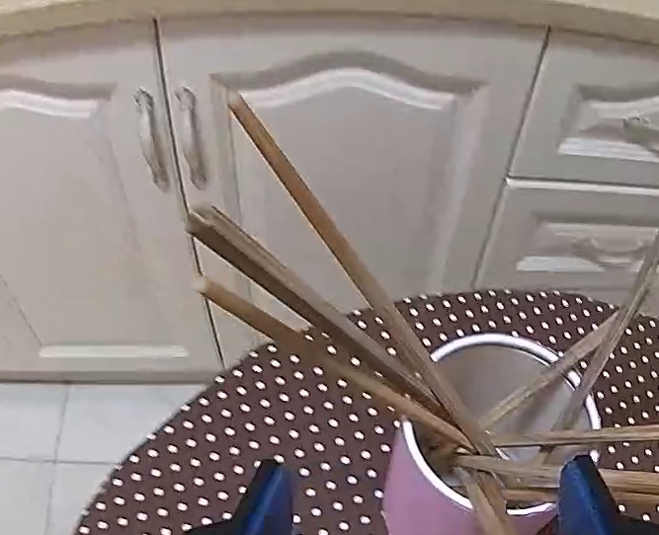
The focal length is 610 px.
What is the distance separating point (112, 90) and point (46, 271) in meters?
0.348

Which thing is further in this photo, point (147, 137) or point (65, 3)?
point (147, 137)

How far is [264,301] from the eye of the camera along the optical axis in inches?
36.37

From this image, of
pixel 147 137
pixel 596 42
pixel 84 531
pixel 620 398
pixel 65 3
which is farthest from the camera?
pixel 147 137

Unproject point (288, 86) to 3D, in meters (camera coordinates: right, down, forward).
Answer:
(-0.047, -0.192, 0.630)

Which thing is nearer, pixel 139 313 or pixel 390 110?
pixel 390 110

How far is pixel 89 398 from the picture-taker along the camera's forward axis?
1101mm

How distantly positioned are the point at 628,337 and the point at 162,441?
1.009 ft

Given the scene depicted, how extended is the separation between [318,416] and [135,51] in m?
0.442

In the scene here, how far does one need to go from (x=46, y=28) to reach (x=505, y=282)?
28.04 inches

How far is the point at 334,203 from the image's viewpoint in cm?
76.6

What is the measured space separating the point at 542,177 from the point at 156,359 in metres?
0.706

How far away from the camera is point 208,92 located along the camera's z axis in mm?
633

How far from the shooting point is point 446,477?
0.711ft

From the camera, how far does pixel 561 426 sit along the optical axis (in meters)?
0.235

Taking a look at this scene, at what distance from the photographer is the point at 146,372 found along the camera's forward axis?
107.0cm

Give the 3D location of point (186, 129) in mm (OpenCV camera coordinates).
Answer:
(-161, -153, 654)

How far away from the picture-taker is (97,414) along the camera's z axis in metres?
1.083

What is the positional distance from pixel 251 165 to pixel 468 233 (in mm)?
306

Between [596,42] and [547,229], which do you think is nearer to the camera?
[596,42]

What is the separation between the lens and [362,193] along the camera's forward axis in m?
0.753

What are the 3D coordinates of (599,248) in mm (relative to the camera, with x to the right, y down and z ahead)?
(392, -33, 832)

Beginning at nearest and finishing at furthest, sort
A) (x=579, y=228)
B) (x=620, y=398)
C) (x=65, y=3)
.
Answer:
(x=620, y=398)
(x=65, y=3)
(x=579, y=228)
